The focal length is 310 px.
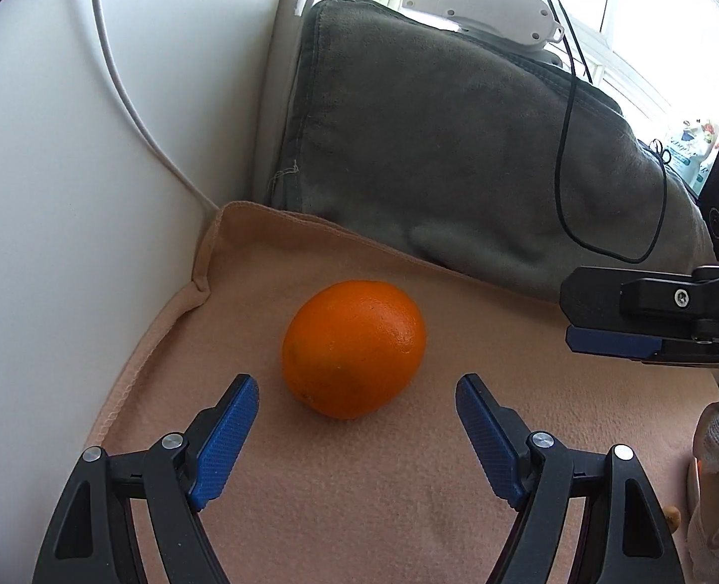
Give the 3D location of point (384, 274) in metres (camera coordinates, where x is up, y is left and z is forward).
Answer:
(0.013, -0.019, 0.235)

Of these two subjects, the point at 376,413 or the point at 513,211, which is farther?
the point at 513,211

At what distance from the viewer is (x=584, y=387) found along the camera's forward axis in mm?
199

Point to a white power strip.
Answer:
(479, 2)

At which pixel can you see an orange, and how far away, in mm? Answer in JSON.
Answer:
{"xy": [354, 348], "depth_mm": 127}

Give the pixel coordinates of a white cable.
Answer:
(119, 81)

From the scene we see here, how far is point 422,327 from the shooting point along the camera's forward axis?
0.154m

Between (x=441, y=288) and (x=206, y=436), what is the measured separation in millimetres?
208

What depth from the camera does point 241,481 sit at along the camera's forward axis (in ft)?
0.360

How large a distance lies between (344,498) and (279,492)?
1.14 inches

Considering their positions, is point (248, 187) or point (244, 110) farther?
point (248, 187)

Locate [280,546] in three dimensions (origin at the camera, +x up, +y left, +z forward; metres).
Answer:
(-0.105, 0.032, 0.092)

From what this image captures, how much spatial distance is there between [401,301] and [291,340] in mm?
56

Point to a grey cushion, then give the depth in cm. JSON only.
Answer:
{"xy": [439, 162], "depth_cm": 20.8}

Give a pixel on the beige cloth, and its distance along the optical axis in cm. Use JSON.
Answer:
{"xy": [363, 514], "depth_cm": 11.2}

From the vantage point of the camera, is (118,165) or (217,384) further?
(217,384)

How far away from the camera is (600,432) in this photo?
0.167 metres

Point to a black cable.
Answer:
[558,171]

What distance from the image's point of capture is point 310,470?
0.123m

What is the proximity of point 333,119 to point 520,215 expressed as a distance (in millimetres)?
160

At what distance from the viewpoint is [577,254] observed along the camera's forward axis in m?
0.220

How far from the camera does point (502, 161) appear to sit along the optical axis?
0.641 feet

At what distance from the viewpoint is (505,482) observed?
6.5 centimetres
